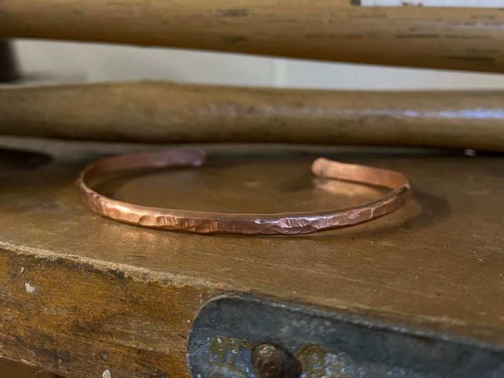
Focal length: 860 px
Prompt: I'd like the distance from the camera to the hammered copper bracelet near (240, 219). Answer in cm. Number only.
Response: 16.0

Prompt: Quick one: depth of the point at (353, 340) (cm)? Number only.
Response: 12.5

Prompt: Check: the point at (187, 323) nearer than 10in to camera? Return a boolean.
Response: True

